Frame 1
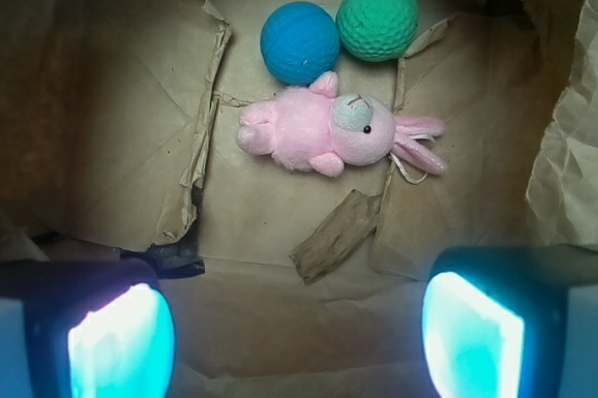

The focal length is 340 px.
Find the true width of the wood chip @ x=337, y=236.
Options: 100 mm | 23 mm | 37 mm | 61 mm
23 mm
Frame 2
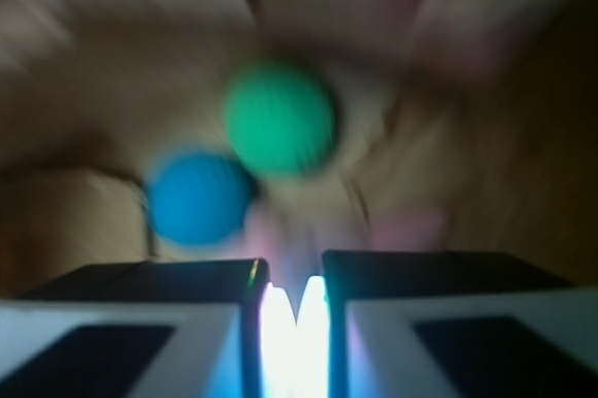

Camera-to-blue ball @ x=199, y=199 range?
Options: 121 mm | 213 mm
121 mm
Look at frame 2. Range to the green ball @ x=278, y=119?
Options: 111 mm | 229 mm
111 mm
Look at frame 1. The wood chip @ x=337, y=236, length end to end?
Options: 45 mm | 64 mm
64 mm
